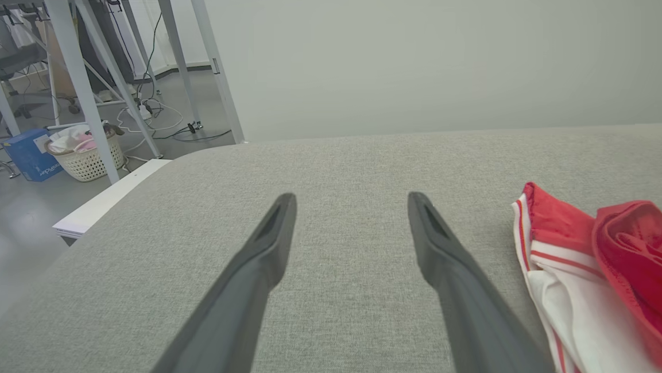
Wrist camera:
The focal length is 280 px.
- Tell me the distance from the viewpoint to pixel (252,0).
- Approx. 57.2 cm.
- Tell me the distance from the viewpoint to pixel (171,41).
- Approx. 135.7 cm.
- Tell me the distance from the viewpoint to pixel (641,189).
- Approx. 26.5 cm.
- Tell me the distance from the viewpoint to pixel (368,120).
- Approx. 69.0 cm.
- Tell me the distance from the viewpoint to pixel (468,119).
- Approx. 65.1 cm.
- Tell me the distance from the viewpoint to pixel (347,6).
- Approx. 55.4 cm.
